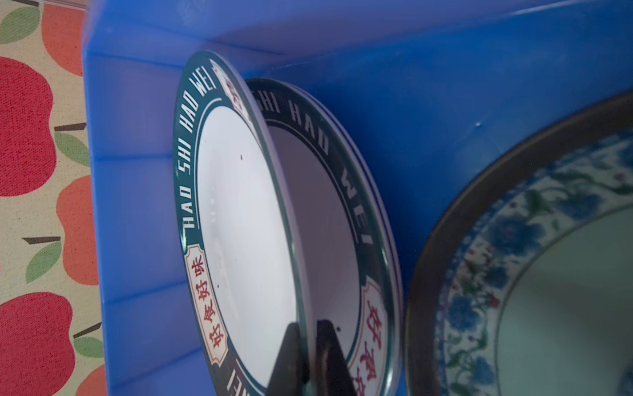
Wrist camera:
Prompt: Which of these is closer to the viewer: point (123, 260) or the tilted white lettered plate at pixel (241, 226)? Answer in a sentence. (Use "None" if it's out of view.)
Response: Between point (123, 260) and the tilted white lettered plate at pixel (241, 226), the one that comes first in depth is the tilted white lettered plate at pixel (241, 226).

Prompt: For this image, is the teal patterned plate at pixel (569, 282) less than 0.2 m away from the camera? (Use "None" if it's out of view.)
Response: yes

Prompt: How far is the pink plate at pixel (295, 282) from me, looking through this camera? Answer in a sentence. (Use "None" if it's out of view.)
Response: None

